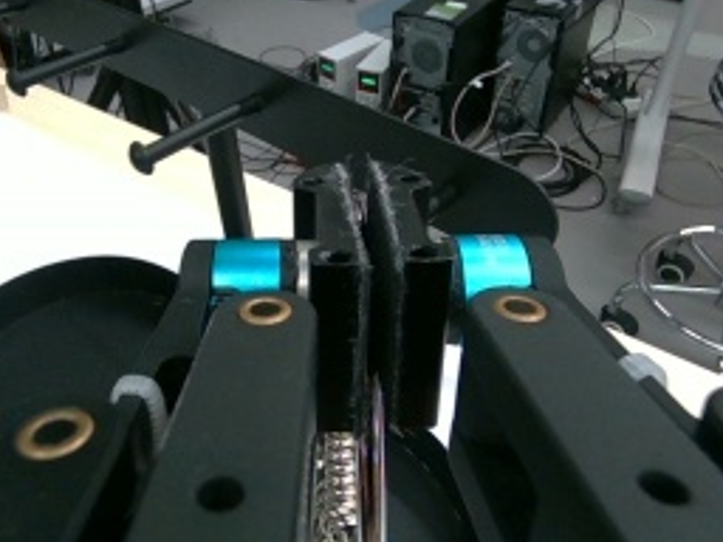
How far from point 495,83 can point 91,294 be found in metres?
1.443

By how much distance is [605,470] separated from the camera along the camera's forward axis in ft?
0.180

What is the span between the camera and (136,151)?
0.148 m

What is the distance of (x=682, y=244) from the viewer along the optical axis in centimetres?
132.7

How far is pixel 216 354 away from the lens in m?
0.067

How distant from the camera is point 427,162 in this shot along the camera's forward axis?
146 millimetres

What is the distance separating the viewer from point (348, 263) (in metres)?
0.087

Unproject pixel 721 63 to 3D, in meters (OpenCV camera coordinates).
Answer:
(0.495, -0.288, 0.880)

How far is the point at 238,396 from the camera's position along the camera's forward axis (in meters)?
0.061

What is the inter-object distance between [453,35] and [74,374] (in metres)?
1.272

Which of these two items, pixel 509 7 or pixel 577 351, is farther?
pixel 509 7

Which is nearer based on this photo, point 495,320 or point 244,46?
point 495,320

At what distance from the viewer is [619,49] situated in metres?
2.090

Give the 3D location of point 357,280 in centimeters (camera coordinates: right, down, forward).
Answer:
(-0.1, 0.1, 8.7)

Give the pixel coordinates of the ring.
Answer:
(348, 475)

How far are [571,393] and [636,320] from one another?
1225 mm

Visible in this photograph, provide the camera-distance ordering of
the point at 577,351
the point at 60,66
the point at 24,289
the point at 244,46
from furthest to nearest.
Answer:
the point at 244,46 → the point at 24,289 → the point at 60,66 → the point at 577,351

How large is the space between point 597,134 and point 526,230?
172.8 cm
